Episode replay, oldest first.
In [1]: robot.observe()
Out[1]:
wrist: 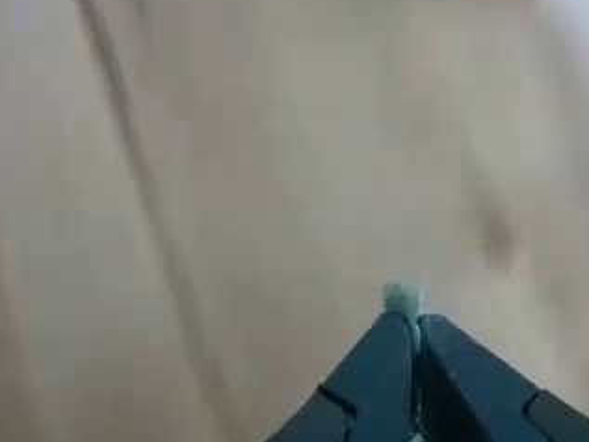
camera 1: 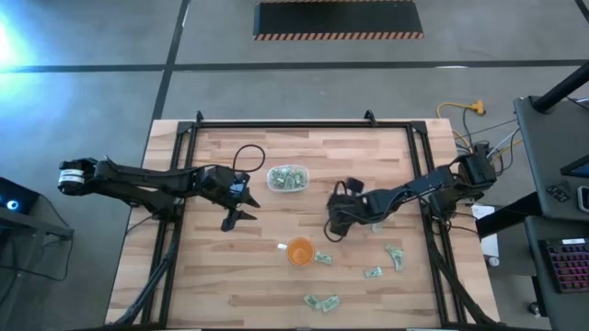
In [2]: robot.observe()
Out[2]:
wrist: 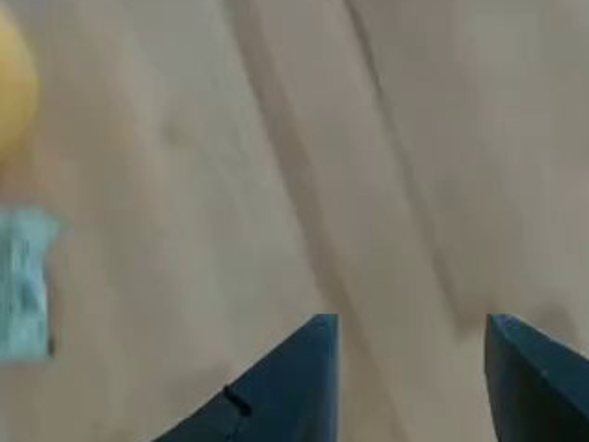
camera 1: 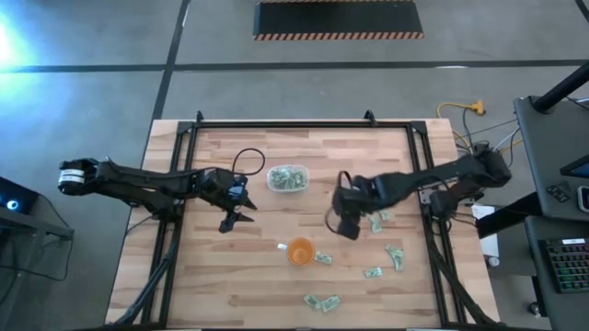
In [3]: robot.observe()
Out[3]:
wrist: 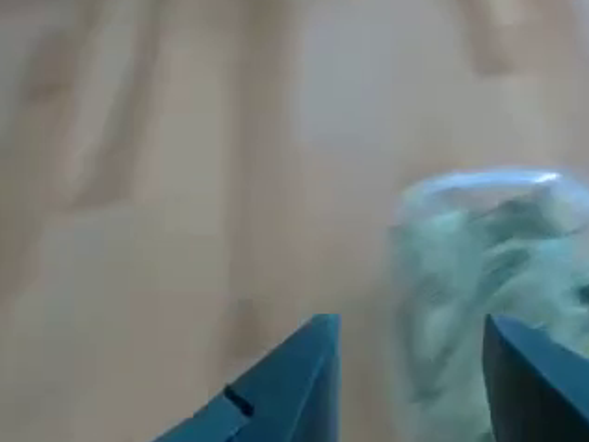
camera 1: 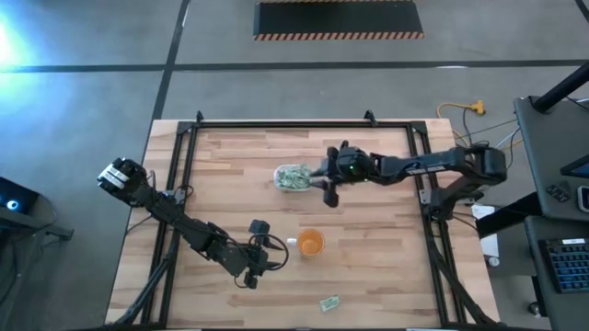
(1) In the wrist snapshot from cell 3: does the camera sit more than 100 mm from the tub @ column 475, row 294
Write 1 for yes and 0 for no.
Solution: 1
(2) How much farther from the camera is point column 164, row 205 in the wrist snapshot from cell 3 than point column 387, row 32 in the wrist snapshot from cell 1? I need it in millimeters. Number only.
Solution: 153
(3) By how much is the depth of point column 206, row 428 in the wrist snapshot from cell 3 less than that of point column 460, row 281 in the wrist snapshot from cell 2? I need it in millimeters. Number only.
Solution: 158
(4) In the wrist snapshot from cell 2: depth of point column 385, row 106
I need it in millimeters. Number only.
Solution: 227
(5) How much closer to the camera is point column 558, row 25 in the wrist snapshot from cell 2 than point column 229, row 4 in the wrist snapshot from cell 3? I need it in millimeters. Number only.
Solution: 219
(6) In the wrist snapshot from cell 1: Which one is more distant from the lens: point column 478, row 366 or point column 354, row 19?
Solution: point column 354, row 19
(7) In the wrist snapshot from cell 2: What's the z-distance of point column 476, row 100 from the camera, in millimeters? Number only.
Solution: 223
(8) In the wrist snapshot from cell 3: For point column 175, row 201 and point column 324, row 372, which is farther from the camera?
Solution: point column 175, row 201
